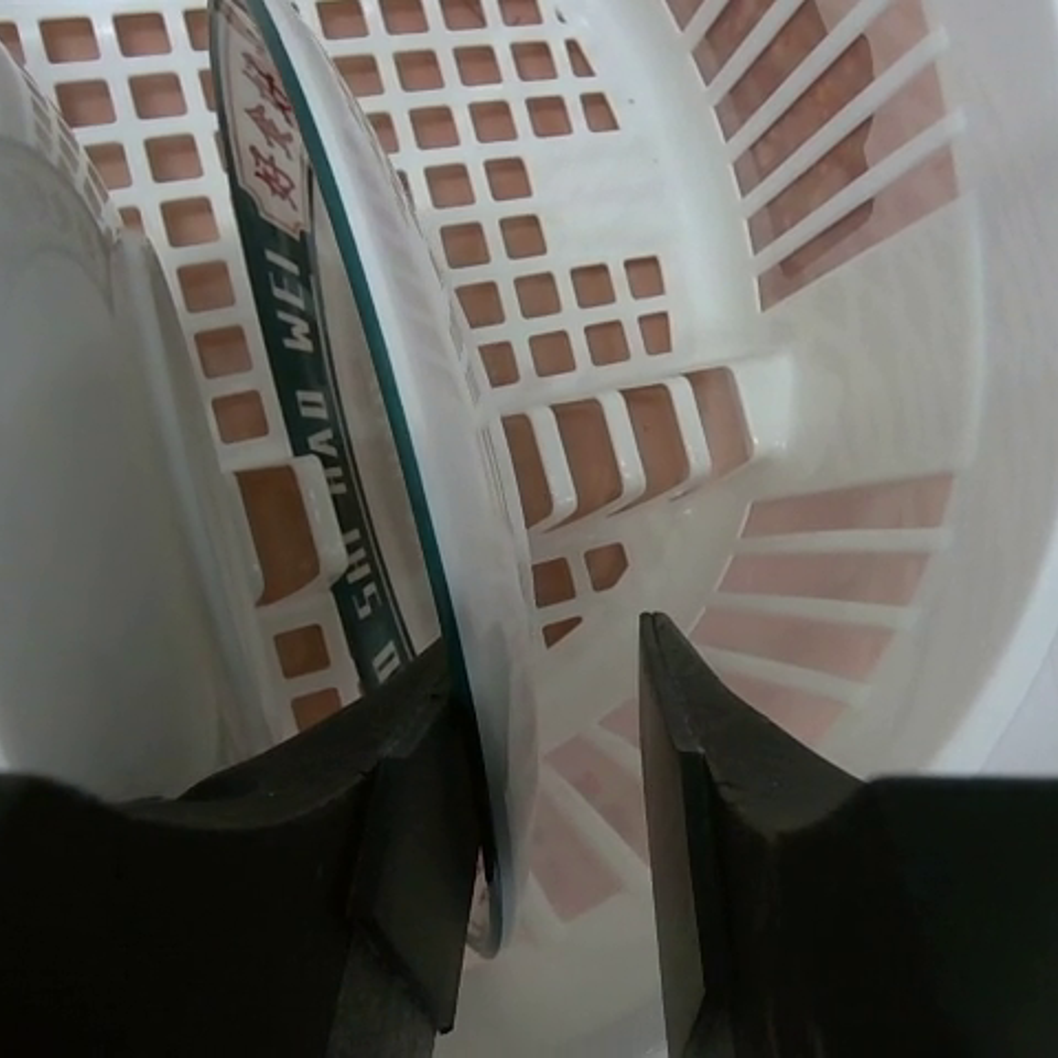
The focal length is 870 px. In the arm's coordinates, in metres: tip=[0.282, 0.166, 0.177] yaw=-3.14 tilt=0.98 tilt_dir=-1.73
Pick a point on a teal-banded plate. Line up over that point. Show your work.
Teal-banded plate: at (369, 292)
Spot straight below the gripper: (480, 618)
Gap right in the image ≈ -0.033 m
Gap up in the image ≈ 0.040 m
Image right, in the arm's axes = (cos(yaw), sin(yaw)) = (cos(-3.14), sin(-3.14)) = (-1.000, -0.002)
Image up, in the arm's axes = (-sin(yaw), cos(yaw)) = (0.002, -1.000)
Move = gap right × image right + gap up × image up = -0.033 × (-1.000, -0.002) + 0.040 × (0.002, -1.000) = (0.033, -0.040) m
Goal = tip + move = (0.282, 0.166) + (0.033, -0.040) = (0.315, 0.126) m
Length of the move = √(0.033² + (-0.040)²) = 0.052 m
Lined up to begin with (within 0.02 m)? 0.052 ≥ 0.02, so no
